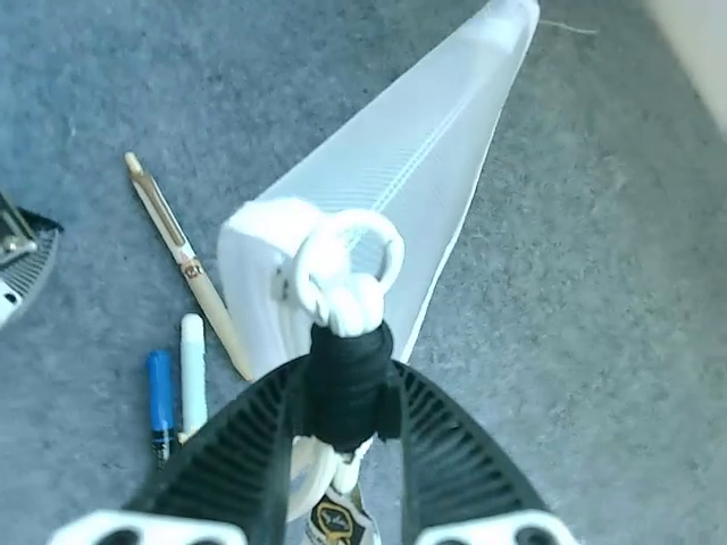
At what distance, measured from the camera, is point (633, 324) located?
35.3 centimetres

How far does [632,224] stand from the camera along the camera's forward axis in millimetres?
362

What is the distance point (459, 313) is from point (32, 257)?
0.237 meters

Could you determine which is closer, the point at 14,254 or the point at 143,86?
the point at 14,254

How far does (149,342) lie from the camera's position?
278mm

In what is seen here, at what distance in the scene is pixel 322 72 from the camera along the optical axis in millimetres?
319

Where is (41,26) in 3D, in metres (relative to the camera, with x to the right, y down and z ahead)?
(-0.185, -0.136, 0.280)

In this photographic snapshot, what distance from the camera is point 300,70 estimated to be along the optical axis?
0.315 metres

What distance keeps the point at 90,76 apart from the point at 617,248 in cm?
34.6

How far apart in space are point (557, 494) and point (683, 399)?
116mm

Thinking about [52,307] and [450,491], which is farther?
[52,307]

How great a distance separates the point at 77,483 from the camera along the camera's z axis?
0.866ft

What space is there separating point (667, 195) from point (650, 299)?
7.8cm

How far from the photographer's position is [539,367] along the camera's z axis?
332mm

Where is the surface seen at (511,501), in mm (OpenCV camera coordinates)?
(21, 36, 82)

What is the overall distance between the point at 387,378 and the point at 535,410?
0.803 ft

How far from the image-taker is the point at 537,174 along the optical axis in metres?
0.349

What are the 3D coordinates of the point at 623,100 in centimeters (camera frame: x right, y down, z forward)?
(17.8, -12.5, 37.2)

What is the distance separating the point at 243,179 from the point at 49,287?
0.382ft

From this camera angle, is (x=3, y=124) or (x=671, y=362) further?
(x=671, y=362)

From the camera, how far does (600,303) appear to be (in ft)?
1.143

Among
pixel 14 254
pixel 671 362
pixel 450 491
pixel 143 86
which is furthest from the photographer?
pixel 671 362

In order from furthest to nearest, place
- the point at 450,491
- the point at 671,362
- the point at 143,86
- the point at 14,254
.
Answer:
the point at 671,362 > the point at 143,86 > the point at 14,254 > the point at 450,491
